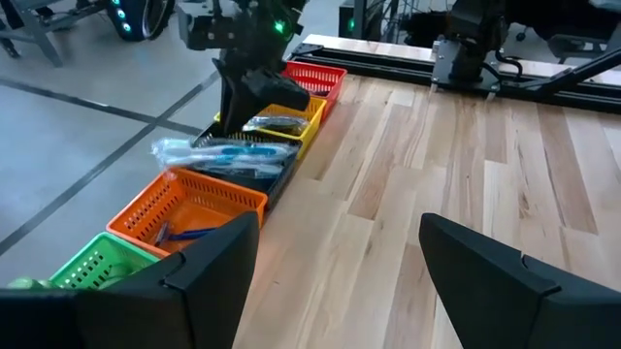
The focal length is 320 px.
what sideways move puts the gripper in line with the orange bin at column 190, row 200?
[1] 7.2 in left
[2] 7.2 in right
1

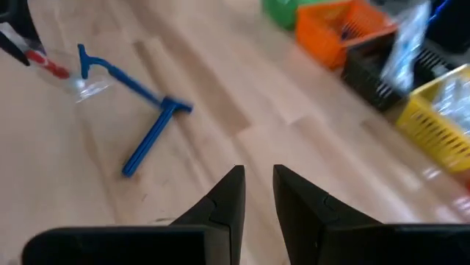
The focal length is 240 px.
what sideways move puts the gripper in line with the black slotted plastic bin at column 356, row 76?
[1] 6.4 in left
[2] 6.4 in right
2

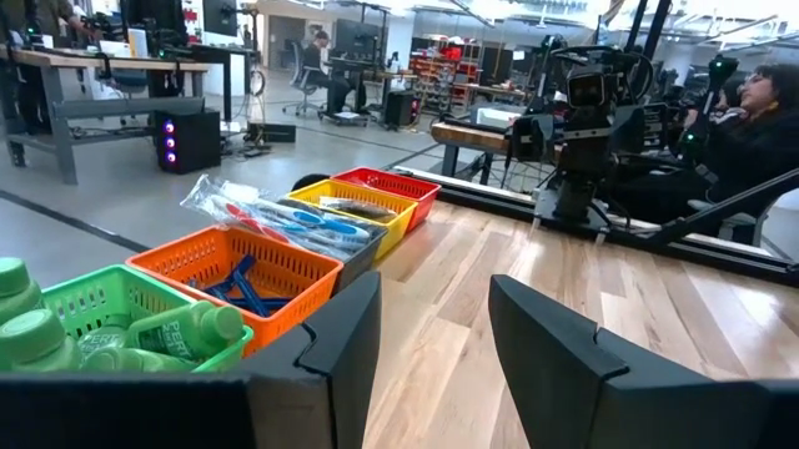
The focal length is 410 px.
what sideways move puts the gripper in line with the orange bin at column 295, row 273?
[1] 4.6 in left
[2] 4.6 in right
1

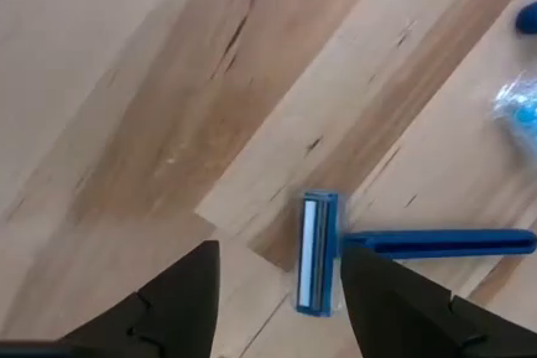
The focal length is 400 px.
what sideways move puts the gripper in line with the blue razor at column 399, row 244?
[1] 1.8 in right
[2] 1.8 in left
1

